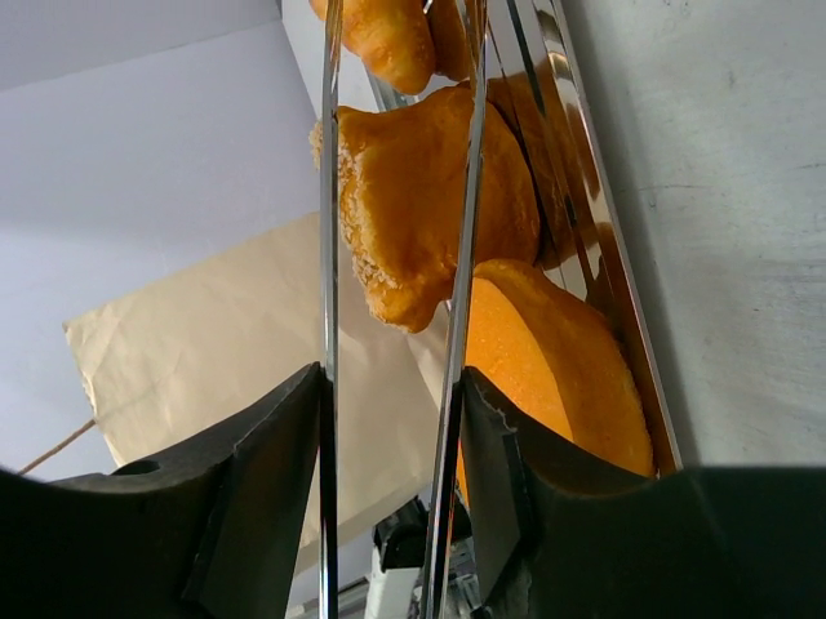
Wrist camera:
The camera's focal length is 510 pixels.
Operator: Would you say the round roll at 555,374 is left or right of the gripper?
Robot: Right
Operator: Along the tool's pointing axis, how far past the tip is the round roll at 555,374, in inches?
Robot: 0.6 in
